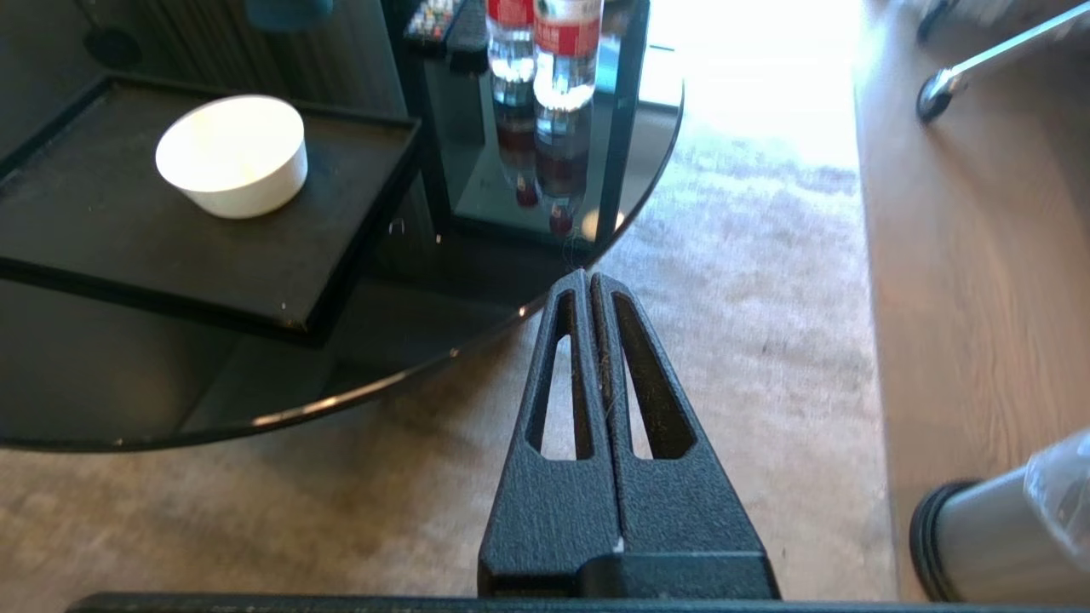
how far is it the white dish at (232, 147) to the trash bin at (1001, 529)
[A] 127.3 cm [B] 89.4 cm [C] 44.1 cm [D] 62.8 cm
B
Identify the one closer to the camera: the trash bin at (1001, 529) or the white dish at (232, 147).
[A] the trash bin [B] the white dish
B
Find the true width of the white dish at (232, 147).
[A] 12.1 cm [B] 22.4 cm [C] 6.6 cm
A
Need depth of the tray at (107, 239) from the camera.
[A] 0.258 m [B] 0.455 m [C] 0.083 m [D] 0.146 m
B
